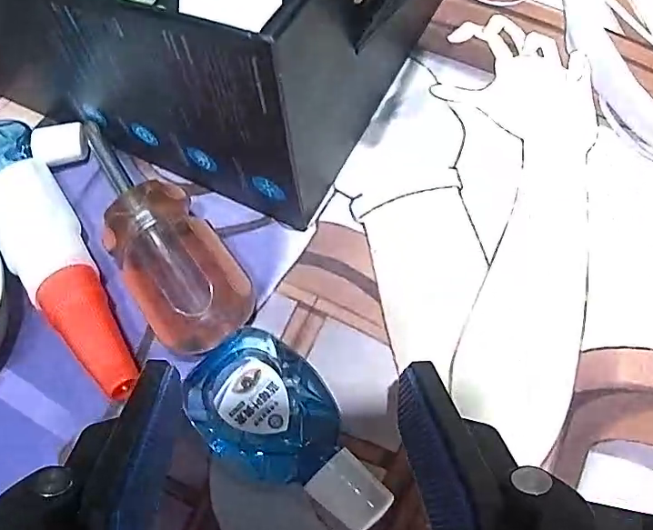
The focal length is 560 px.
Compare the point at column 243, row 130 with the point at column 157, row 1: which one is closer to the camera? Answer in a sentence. Depth-wise, of the point at column 243, row 130 and the point at column 157, row 1, the nearer is the point at column 243, row 130.
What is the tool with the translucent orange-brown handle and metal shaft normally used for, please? Turning screws.
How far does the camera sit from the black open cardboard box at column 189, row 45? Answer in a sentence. The black open cardboard box at column 189, row 45 appears at a camera distance of 10.3cm.
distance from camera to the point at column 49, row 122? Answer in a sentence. The estimated depth of the point at column 49, row 122 from the camera is 18.1cm.
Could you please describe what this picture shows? A pair of black gripper jaws reaches toward a small blue bottle with a clear cap, with a screwdriver, a white tube with an orange-red tip and a black box nearby on a surface printed with an illustration.
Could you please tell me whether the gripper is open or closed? It is open.
